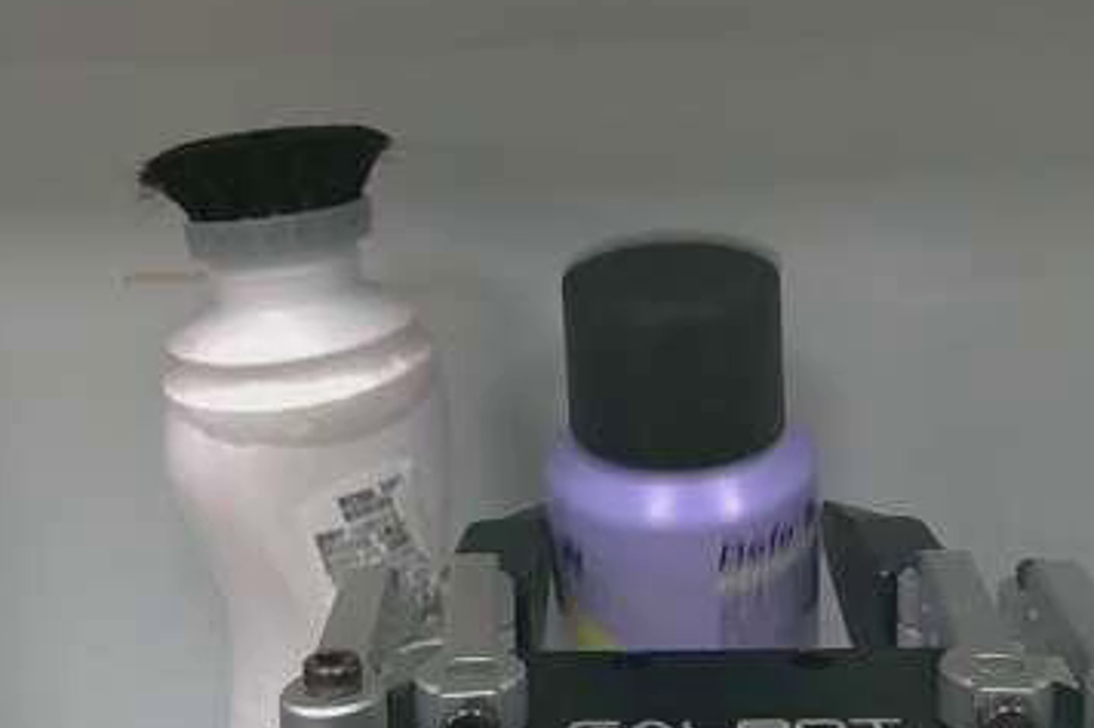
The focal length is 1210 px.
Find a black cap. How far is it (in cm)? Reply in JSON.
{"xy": [671, 320], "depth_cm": 18.0}
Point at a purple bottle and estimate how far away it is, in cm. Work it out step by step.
Pixel: (683, 489)
Opposite edges: (560, 445), (809, 445)
Size in the image = 809 − 560 = 249 px
Actual size ≈ 4.0 cm
Depth = focal length × actual size / size in the image = 1210 × 4.0 / 249 = 19.4 cm
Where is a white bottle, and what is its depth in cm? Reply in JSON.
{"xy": [302, 391], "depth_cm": 16.7}
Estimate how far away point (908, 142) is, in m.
0.22
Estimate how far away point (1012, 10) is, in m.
0.21
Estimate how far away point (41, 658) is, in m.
0.26
